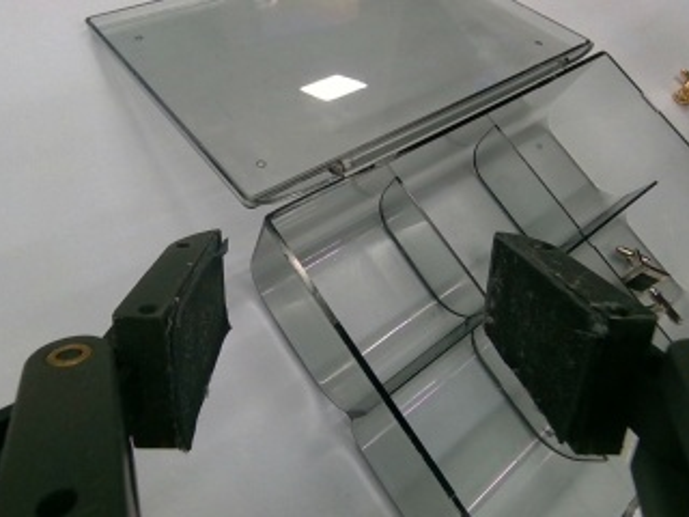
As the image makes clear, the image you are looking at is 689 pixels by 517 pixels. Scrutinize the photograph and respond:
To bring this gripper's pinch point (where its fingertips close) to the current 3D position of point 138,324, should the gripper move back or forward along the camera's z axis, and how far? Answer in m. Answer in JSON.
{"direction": "back", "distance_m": 0.045}

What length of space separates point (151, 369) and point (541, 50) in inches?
8.62

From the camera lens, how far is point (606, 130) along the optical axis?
0.227m

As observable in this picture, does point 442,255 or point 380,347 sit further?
point 442,255

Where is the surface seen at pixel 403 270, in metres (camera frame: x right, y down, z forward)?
(0.023, 0.005, 0.188)

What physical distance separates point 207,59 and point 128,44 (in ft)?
0.107

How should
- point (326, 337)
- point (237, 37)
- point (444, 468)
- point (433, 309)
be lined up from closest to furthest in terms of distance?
point (326, 337)
point (444, 468)
point (433, 309)
point (237, 37)

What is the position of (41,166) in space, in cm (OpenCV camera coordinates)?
(-10.8, -3.3, 15.9)

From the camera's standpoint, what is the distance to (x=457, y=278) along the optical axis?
19.4 cm

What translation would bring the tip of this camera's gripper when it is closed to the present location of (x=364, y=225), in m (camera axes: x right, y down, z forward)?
(0.006, -0.015, 0.076)

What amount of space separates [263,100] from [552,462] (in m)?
0.183

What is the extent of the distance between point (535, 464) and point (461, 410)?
3.3 cm

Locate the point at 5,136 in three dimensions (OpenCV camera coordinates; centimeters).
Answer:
(-12.2, -4.4, 15.8)

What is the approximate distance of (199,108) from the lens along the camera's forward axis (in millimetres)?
187

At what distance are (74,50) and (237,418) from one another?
6.23 inches

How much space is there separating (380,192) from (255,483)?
0.380ft

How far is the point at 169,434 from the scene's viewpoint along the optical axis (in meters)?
0.071

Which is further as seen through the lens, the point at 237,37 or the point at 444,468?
the point at 237,37

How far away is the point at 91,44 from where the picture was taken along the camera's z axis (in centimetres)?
18.4

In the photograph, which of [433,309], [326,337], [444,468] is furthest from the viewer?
[433,309]

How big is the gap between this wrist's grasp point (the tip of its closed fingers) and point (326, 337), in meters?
0.028

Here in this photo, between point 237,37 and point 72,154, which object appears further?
point 237,37

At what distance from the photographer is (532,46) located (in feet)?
0.724

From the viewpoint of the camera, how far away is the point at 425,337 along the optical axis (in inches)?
7.05

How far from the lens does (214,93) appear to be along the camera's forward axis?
193 mm

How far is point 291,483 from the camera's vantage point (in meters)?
0.146

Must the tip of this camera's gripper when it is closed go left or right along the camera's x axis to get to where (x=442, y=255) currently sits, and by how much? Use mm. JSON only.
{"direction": "right", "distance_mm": 39}
